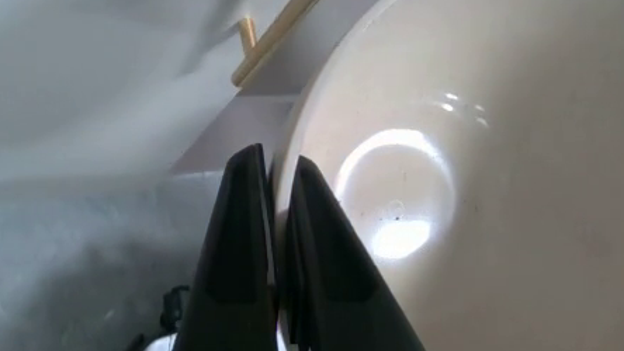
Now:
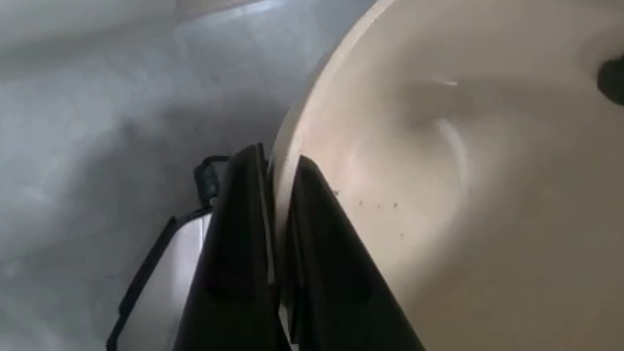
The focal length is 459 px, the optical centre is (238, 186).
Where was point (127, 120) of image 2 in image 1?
[94, 248]
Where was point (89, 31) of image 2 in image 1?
[102, 176]
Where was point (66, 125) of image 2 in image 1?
[38, 246]
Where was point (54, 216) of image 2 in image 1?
[5, 331]
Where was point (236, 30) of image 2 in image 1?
[197, 187]
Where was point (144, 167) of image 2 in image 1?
[101, 293]
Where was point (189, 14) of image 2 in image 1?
[175, 173]
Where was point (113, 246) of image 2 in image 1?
out of view
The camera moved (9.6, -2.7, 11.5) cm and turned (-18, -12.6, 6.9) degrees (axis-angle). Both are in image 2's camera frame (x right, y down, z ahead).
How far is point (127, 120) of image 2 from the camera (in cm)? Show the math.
In image 1: (94, 248)
Lens distortion: small
Corrected for the turn = (94, 248) rotated by (18, 12.6, -6.9) degrees = (199, 113)
Shift in x = 199 - 127 = 72 px
Pixels from centre = 199 - 238 = -39 px
Depth = (focal length * move right - pixels from centre * move ahead) / shift = (459 * 9.6 - (-39) * 11.5) / 72 = (4406.4 - (-448.5)) / 72 = 4854.9 / 72 = 67.4 cm
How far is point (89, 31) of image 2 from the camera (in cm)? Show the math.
In image 1: (102, 176)
Lens distortion: small
Corrected for the turn = (102, 176) rotated by (18, 12.6, -6.9) degrees = (194, 40)
Shift in x = 194 - 89 = 105 px
Pixels from centre = 194 - 238 = -44 px
Depth = (focal length * move right - pixels from centre * move ahead) / shift = (459 * 9.6 - (-44) * 11.5) / 105 = (4406.4 - (-506)) / 105 = 4912.4 / 105 = 46.8 cm
